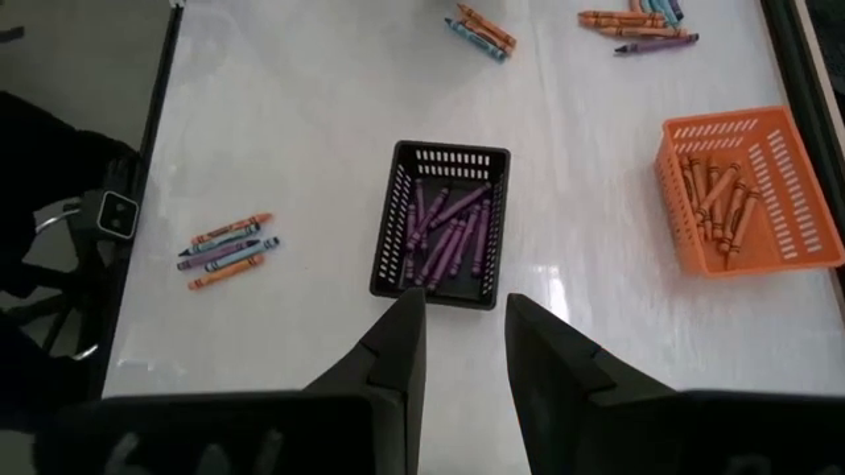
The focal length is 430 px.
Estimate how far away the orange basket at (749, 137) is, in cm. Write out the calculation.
Physical size ~ 15.1 cm
Edges: (738, 111), (757, 272)
Size in pixels = sqrt((757 - 738)**2 + (272 - 111)**2) = 162 px
Depth = focal length * physical size / size in pixels = 430 * 15.1 / 162 = 40.1 cm
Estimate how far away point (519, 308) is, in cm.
9.5
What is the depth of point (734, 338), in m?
0.39
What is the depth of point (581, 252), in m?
0.42
